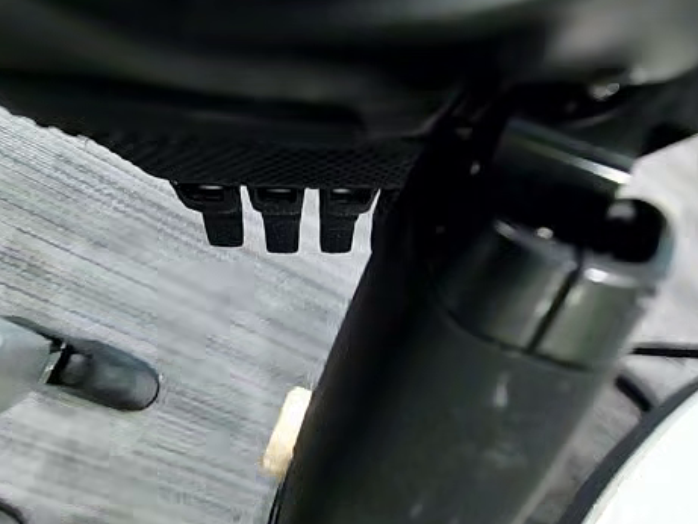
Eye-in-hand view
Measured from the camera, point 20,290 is 51.0 cm away.
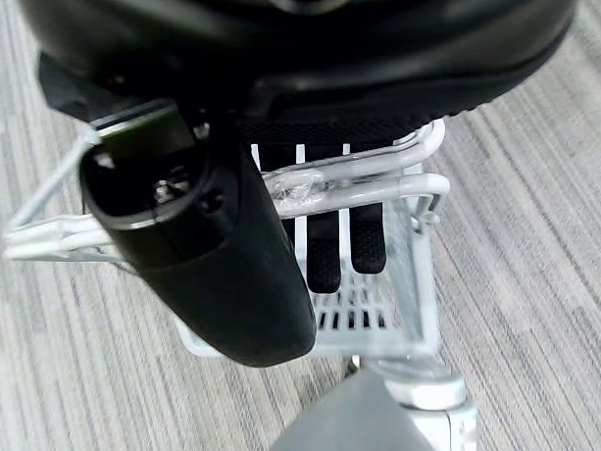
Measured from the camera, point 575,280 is 54.5 cm away.
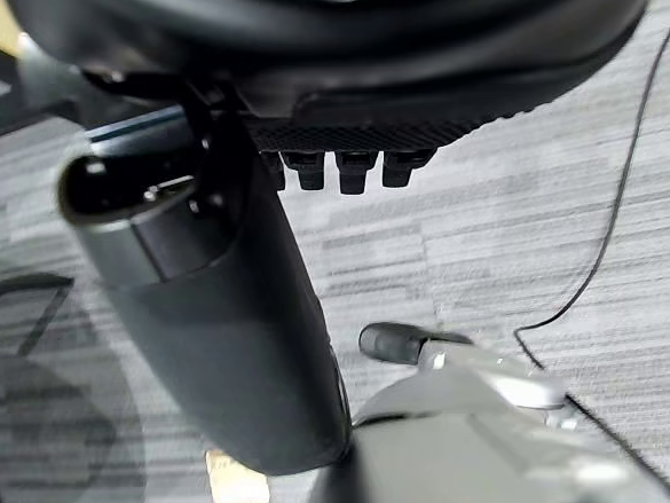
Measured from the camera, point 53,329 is 72.4 cm away.
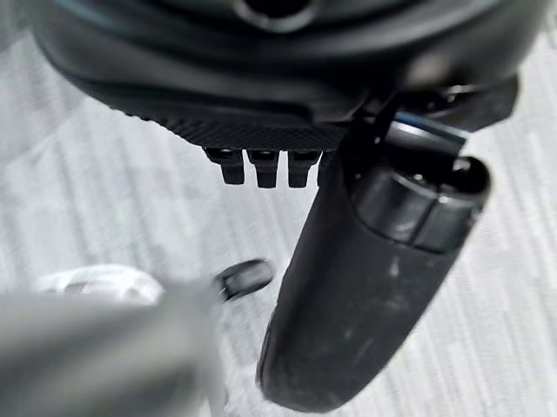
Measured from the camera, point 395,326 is 6.0 cm away.
